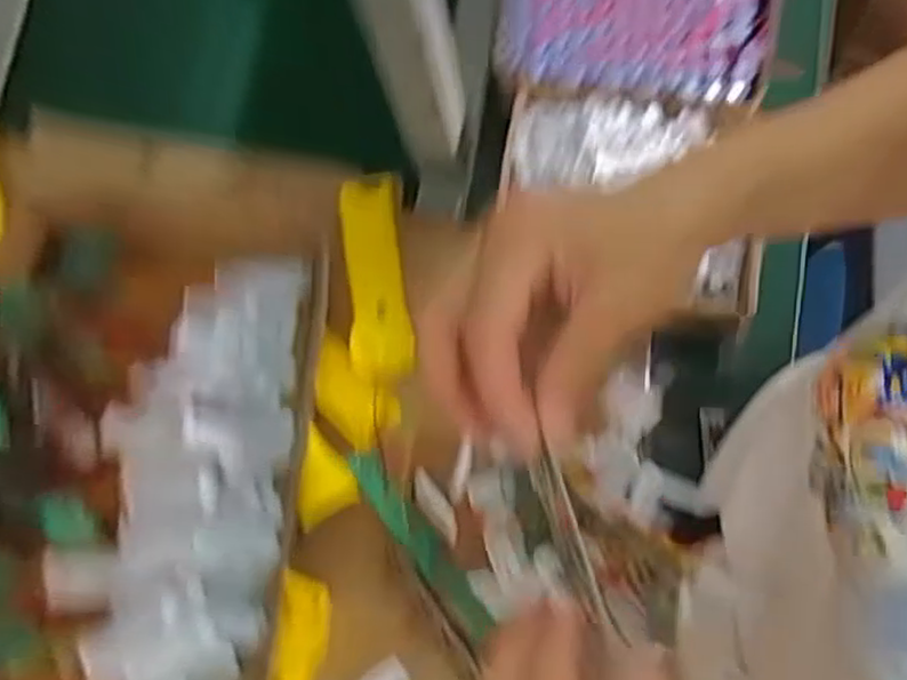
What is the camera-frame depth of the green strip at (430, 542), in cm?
63.8
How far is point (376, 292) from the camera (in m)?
0.677
